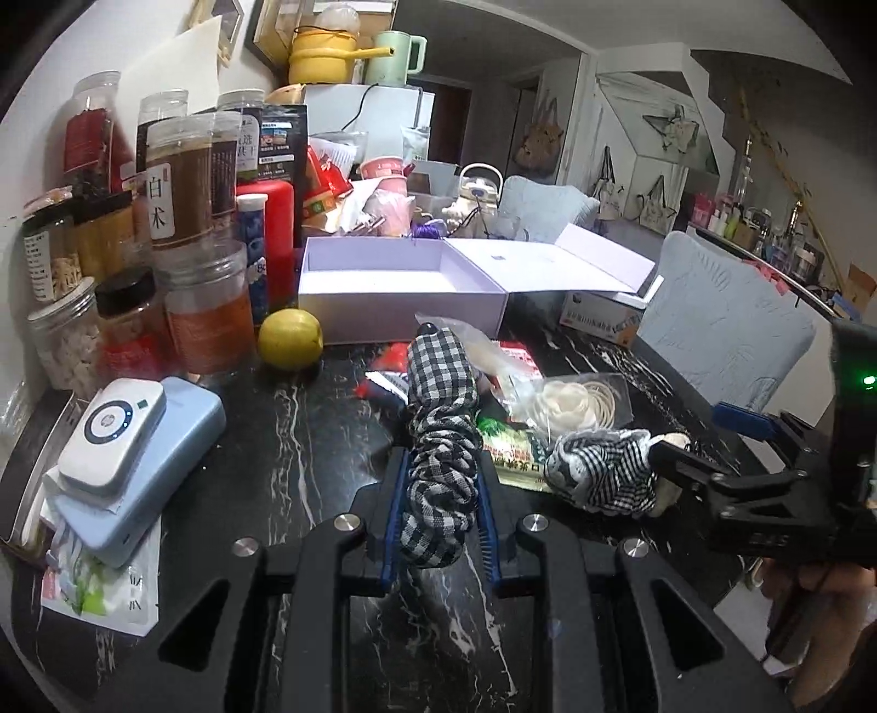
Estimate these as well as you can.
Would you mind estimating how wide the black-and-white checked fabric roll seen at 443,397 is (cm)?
2.1 cm
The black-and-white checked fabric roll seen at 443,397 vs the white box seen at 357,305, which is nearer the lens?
The black-and-white checked fabric roll
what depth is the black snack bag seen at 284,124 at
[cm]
35.3 cm
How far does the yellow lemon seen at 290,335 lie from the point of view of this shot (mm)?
260 mm
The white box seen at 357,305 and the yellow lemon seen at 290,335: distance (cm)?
8.0 cm
